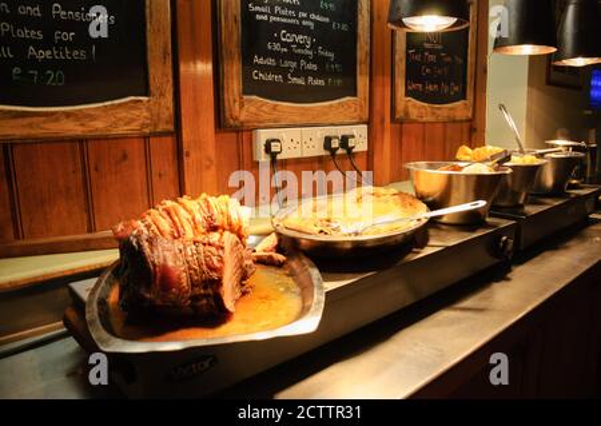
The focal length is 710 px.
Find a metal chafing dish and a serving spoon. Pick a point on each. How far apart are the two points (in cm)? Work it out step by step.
Metal chafing dish: pixel (342, 241), depth ≈ 160.5 cm
Serving spoon: pixel (420, 217), depth ≈ 175.9 cm
Difference in the image plane ≈ 20.8 cm
Depth difference = 175.9 − 160.5 = 15.4 cm
Straight-line distance = √(difference in the image plane² + depth difference²) = √(20.8² + 15.4²) = 25.9 cm
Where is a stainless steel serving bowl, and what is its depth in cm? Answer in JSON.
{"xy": [456, 188], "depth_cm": 198.1}
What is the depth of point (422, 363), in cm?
153.1
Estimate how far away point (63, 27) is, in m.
1.780
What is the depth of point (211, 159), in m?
2.102
